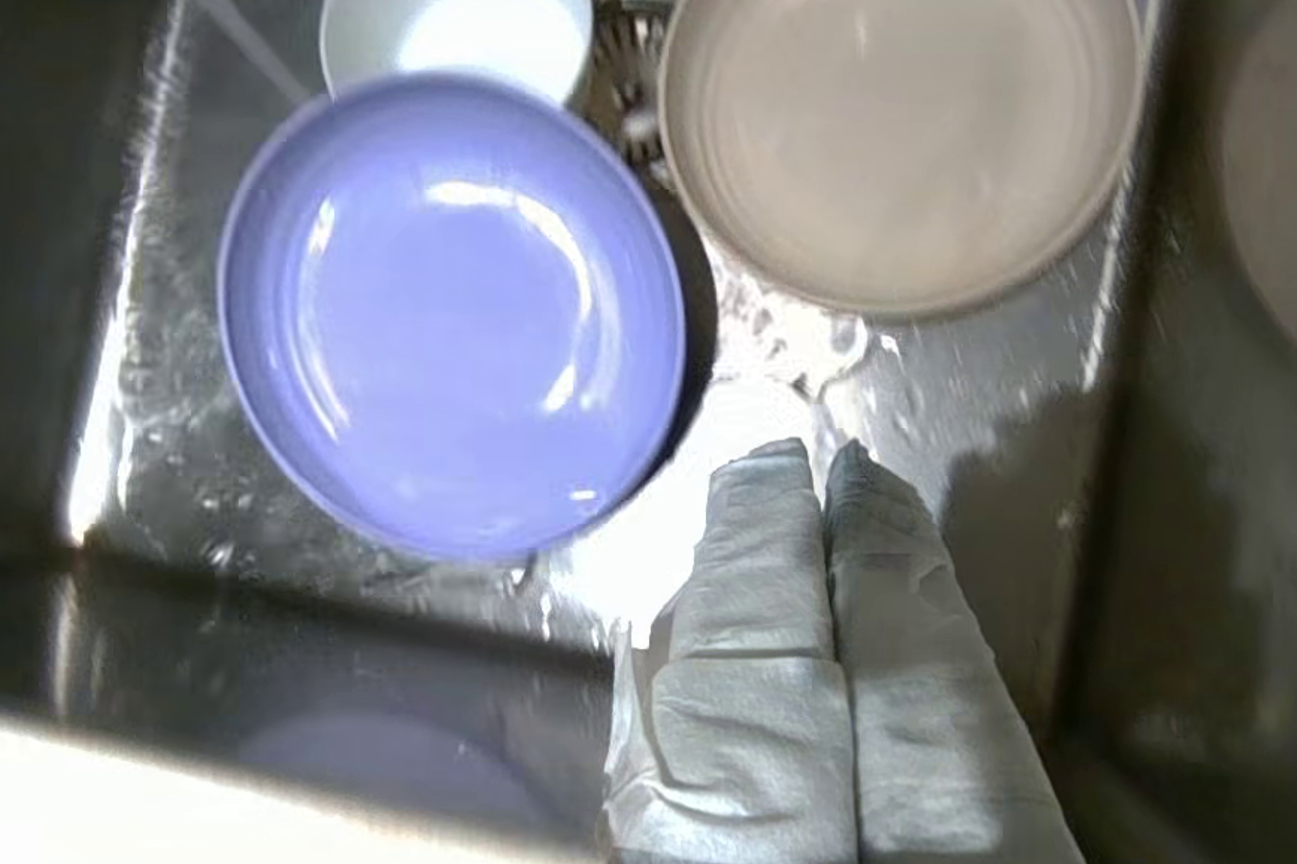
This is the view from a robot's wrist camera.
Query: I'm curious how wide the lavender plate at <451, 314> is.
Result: 19.4 cm
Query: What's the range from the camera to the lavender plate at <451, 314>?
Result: 40.4 cm
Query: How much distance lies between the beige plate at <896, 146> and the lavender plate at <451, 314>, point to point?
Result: 20.5 cm
